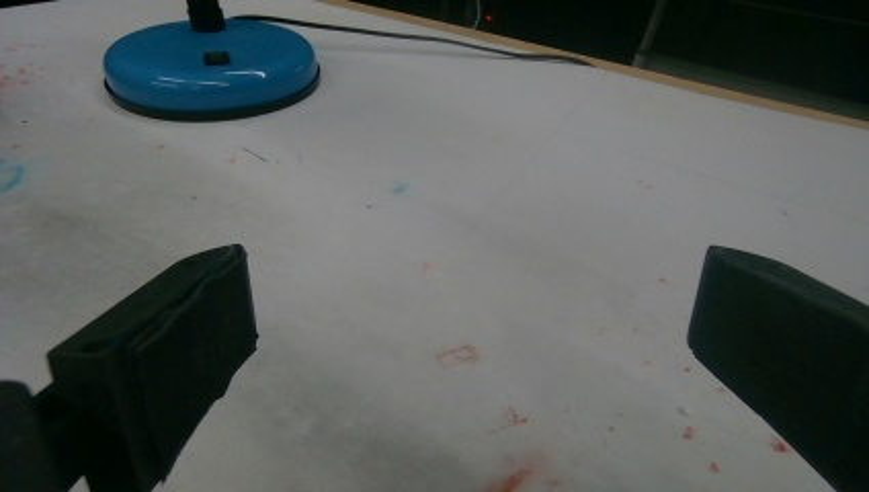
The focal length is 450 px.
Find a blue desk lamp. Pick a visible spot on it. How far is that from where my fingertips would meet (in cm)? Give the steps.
Where the fingertips would meet: pixel (469, 271), depth ≈ 11.2 cm
Blue desk lamp: pixel (210, 68), depth ≈ 27.5 cm
Forward = object depth − fingertip depth = 27.5 − 11.2 = 16.3 cm
Right of the fingertips ≈ -14.8 cm
Down from the fingertips ≈ -11.7 cm
Distance = √(forward² + right² + down²) = √(16.3² + (-14.8)² + (-11.7)²) = 24.9 cm
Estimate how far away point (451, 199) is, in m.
0.23
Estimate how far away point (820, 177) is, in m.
0.28
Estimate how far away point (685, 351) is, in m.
0.16
